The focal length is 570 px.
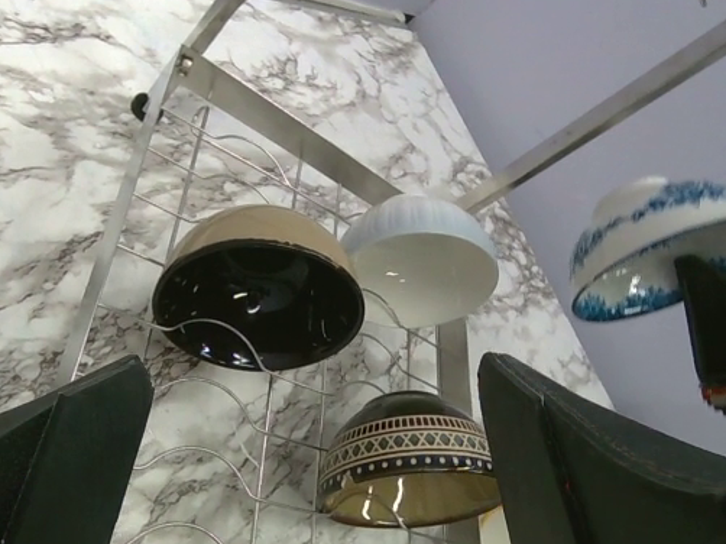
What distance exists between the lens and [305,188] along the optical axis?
51.7 cm

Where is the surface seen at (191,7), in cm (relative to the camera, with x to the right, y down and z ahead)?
(-15.4, -23.7, 51.0)

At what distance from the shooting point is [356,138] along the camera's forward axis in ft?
2.010

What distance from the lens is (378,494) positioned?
1.165 ft

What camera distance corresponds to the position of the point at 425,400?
12.96 inches

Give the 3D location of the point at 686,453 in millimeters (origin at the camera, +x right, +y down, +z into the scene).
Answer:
(46, 26, 81)

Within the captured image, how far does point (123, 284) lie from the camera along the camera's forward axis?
1.147ft

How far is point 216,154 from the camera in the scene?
45.5cm

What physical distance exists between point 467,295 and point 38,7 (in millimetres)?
367

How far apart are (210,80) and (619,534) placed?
0.381 m

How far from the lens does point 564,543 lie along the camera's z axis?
95 mm

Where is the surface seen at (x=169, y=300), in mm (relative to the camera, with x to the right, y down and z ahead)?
(-99, 14, 287)

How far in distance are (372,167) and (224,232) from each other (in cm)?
36.1

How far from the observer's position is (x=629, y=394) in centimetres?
80.0

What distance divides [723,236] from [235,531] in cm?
34.4

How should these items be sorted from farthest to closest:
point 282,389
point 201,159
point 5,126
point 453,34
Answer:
point 453,34, point 201,159, point 282,389, point 5,126

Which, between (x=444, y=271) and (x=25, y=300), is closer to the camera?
(x=25, y=300)

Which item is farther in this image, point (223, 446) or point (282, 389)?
point (282, 389)

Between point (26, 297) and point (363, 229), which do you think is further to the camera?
point (363, 229)

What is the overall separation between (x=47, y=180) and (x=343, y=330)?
20.5cm

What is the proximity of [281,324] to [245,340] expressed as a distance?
2.3cm

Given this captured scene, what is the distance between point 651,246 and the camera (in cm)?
30.0

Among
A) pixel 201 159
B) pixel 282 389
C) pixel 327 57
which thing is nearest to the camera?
pixel 282 389
